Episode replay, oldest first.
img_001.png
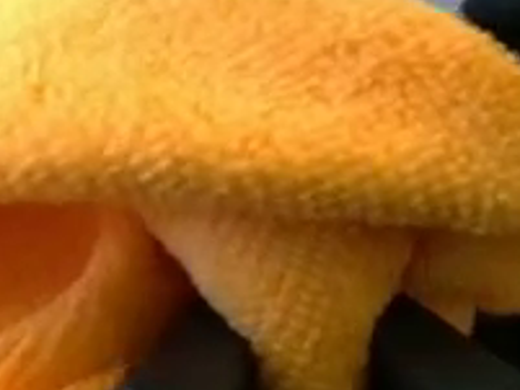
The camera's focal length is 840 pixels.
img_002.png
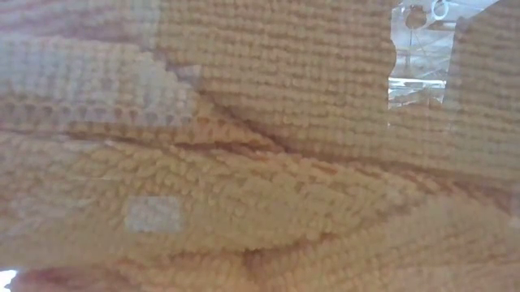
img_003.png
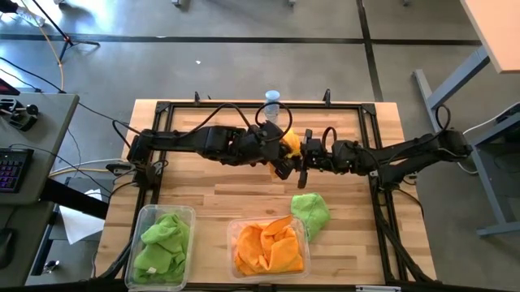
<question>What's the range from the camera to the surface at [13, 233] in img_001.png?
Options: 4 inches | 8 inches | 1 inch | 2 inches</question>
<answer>4 inches</answer>
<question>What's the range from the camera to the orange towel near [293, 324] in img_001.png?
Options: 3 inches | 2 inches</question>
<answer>3 inches</answer>
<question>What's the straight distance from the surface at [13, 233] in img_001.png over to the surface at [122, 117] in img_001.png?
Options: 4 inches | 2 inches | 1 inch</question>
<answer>1 inch</answer>
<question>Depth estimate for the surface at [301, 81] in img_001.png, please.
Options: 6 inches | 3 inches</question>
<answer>3 inches</answer>
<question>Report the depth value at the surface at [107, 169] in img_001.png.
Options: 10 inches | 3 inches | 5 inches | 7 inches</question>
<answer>3 inches</answer>
